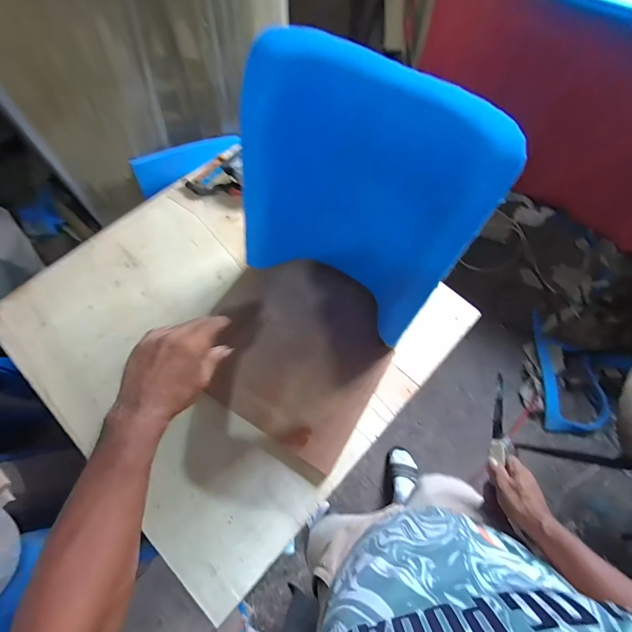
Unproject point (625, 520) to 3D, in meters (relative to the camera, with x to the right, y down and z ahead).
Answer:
(1.121, 0.739, 1.253)

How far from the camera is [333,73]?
0.569 meters

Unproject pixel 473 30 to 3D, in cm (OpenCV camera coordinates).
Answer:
(66.2, -120.0, 145.7)

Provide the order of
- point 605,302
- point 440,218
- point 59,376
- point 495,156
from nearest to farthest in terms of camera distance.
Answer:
1. point 495,156
2. point 440,218
3. point 59,376
4. point 605,302

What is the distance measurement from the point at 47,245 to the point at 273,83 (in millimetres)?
1249

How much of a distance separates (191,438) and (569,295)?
168.5 cm

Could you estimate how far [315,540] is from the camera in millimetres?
757

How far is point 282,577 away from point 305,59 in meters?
1.456

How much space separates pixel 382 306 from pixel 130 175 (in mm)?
873

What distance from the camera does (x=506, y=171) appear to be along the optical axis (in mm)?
481

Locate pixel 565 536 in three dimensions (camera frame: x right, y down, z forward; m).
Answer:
(0.326, 0.288, 0.452)

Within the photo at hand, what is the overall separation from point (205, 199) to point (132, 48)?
0.405 metres

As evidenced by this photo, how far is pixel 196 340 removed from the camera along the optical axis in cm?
38.4

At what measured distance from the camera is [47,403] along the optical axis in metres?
0.871

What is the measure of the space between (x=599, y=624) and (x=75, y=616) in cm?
37.0

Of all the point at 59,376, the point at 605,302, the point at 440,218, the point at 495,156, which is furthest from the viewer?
the point at 605,302

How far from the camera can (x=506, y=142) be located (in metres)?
0.472

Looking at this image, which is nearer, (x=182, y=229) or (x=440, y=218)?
(x=440, y=218)

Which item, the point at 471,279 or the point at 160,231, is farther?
the point at 471,279

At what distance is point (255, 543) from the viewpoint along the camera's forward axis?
30.26 inches

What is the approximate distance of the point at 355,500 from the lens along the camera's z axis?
126.1cm

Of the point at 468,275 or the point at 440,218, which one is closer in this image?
the point at 440,218

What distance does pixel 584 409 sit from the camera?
4.593 feet
